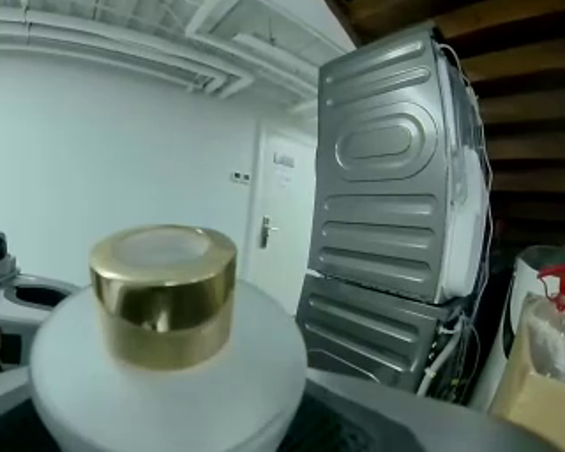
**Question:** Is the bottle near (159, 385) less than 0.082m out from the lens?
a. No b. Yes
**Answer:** b.

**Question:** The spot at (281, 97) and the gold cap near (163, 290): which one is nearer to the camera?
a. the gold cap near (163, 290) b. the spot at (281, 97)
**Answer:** a.

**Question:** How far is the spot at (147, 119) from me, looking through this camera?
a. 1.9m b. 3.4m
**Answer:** a.

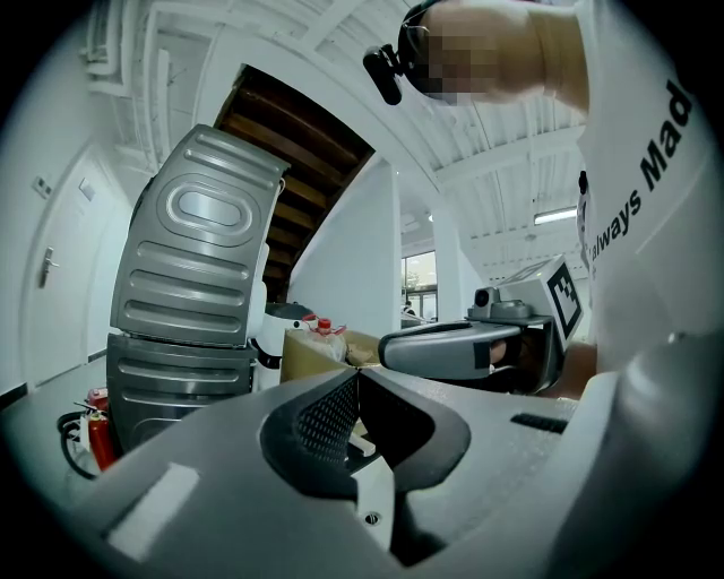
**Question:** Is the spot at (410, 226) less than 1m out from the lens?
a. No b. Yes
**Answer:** a.

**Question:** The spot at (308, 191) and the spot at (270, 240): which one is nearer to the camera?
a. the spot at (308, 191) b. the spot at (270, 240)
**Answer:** a.

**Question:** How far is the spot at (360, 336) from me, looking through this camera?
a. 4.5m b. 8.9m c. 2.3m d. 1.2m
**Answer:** d.

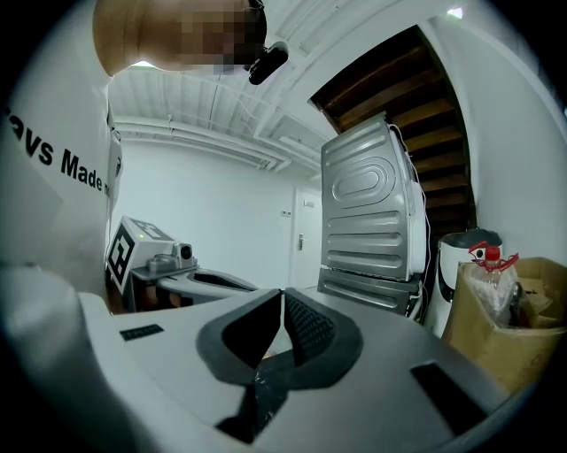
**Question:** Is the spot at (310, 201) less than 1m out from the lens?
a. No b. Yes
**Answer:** a.

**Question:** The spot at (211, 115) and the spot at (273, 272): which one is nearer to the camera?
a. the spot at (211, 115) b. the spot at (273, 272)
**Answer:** a.

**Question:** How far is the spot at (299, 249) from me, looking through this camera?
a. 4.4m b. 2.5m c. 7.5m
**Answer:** b.

